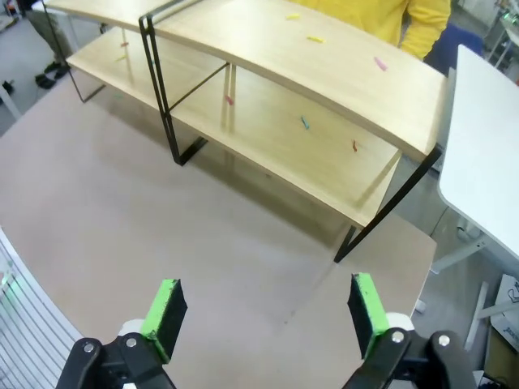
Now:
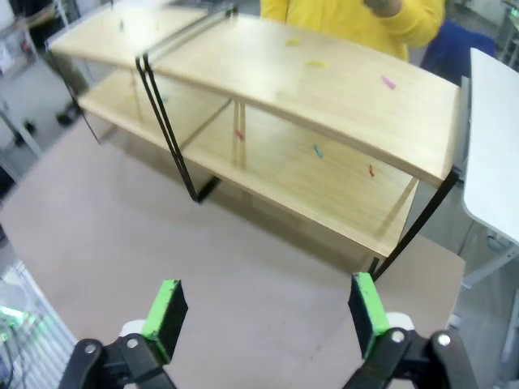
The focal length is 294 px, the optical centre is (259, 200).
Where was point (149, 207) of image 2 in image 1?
[131, 167]
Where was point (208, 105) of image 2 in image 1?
[199, 70]
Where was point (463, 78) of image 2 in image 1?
[450, 69]
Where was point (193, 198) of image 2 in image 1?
[176, 161]
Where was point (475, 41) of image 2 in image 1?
[464, 39]
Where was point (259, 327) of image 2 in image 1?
[235, 290]
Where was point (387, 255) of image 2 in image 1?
[365, 225]
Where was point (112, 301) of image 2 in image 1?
[90, 260]
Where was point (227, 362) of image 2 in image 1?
[203, 324]
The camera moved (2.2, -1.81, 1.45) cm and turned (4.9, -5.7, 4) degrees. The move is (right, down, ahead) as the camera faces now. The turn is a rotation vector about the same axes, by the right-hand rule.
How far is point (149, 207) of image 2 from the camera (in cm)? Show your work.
In image 1: (131, 167)
Lens distortion: too large to triangulate
Estimated depth ~ 64.9 cm
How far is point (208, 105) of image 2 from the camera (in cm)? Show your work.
In image 1: (199, 70)
Lens distortion: too large to triangulate
Estimated depth ~ 58.6 cm
